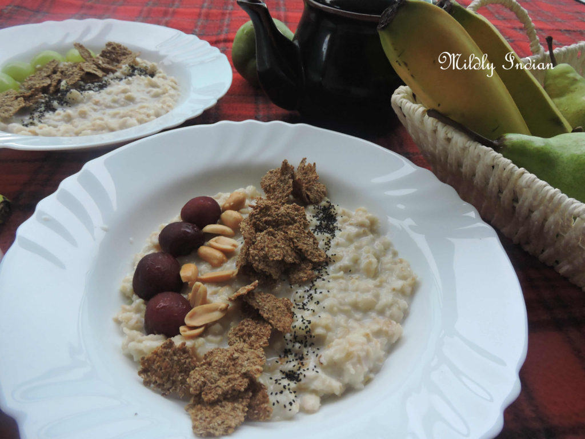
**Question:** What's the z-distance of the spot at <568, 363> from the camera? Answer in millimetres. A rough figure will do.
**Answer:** Approx. 248 mm

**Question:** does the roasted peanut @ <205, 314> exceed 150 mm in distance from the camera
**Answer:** Yes

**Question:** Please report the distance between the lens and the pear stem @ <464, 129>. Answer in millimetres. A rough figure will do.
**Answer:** Approx. 276 mm

